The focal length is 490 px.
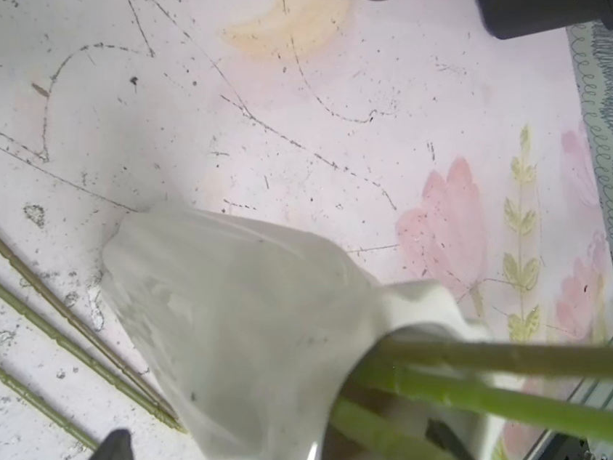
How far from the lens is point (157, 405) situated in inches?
9.88

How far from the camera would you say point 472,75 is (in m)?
0.406

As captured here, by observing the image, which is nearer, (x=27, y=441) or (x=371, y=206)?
(x=27, y=441)

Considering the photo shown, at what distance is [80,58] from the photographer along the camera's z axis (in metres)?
0.219

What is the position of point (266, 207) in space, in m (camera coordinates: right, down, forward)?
(-0.024, -0.014, 0.287)

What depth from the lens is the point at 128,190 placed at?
237 mm

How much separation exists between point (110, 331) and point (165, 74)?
0.403 ft

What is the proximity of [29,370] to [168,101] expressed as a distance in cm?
13.4

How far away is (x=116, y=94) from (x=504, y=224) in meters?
0.341

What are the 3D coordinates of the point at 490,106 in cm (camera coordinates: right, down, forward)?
(15.6, -10.1, 42.2)

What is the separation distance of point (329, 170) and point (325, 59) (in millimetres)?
68

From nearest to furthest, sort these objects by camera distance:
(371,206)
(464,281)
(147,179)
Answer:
1. (147,179)
2. (371,206)
3. (464,281)

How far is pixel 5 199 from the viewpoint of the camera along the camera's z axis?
204 millimetres

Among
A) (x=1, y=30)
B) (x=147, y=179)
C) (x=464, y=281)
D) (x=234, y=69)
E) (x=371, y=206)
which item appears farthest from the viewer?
(x=464, y=281)

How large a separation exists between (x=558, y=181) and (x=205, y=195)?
381 millimetres

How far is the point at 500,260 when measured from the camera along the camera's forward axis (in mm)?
436

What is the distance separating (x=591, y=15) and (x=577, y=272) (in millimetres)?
261

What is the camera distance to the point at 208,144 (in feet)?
0.860

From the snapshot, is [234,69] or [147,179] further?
[234,69]

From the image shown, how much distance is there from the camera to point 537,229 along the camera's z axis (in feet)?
1.549

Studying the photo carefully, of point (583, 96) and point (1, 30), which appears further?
point (583, 96)

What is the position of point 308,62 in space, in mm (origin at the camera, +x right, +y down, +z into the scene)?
(0, -100, 301)

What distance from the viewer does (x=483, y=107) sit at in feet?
1.366
